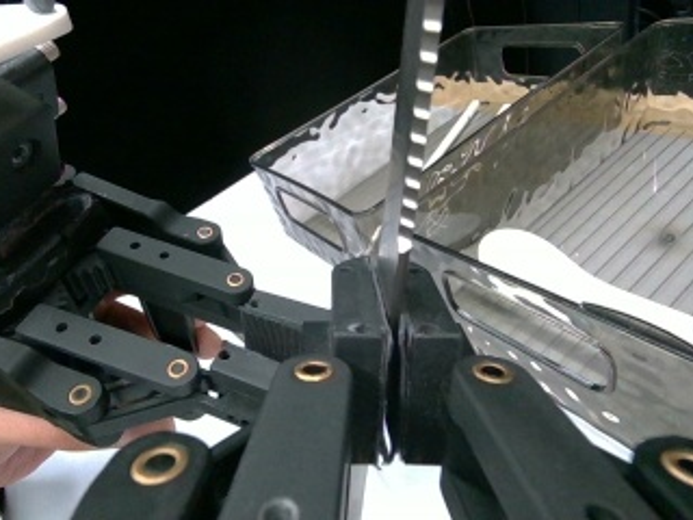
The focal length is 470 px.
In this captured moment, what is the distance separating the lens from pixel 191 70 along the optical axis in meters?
0.895

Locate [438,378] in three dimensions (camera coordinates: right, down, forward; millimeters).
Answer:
(15, 19, 76)

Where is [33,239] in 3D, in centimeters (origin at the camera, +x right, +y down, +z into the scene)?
(-9.1, -0.6, 13.3)

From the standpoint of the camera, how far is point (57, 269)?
0.437 feet

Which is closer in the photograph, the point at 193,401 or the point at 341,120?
the point at 193,401

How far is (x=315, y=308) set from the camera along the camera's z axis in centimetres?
13.9

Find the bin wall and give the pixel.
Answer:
[520, 315]

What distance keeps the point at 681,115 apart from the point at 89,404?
1.356 ft

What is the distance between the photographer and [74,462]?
0.973ft

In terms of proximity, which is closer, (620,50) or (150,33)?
(620,50)

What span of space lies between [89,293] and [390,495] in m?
0.159

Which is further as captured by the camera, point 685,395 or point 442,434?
point 685,395

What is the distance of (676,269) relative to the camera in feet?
0.859

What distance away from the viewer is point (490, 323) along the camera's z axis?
25.4 cm

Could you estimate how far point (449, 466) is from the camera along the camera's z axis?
7.5 centimetres

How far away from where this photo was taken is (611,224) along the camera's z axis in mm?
303

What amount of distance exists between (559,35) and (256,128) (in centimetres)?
75.9

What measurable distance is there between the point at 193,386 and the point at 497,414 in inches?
3.26
